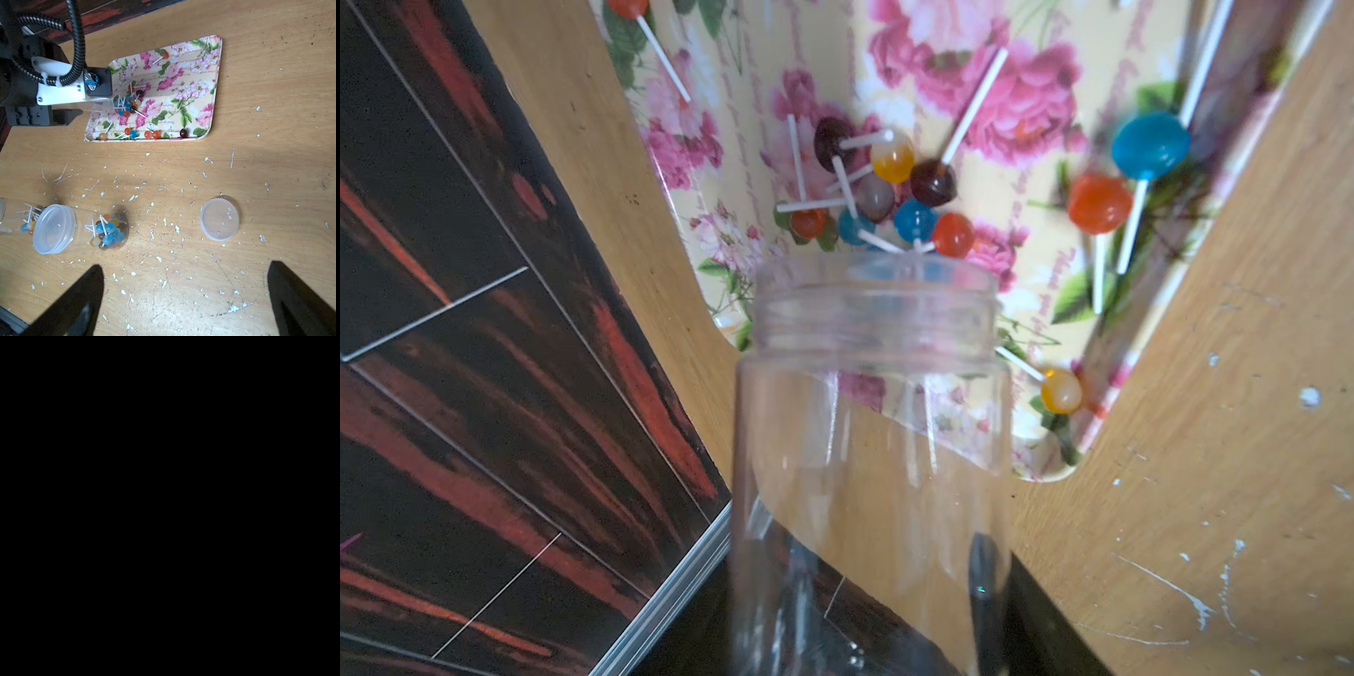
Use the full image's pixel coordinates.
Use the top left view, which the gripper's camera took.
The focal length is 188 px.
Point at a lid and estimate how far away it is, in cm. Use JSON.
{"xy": [219, 219], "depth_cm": 26.6}
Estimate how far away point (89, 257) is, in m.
0.34
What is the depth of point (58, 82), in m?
0.21
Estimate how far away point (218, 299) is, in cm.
24.1
